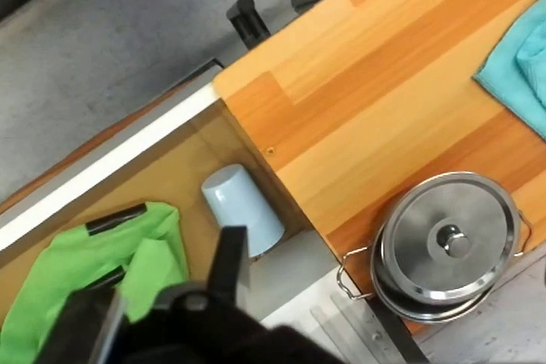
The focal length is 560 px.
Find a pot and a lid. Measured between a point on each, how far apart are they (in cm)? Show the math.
Pot: pixel (416, 309), depth ≈ 39.2 cm
Lid: pixel (421, 253), depth ≈ 38.0 cm
Gap in the image plane ≈ 4.1 cm
Depth gap = 39.2 − 38.0 = 1.2 cm
Straight-line distance = √(gap in the image plane² + depth gap²) = √(4.1² + 1.2²) = 4.3 cm
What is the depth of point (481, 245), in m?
0.38
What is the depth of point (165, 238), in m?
0.45
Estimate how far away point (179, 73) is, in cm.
91.7
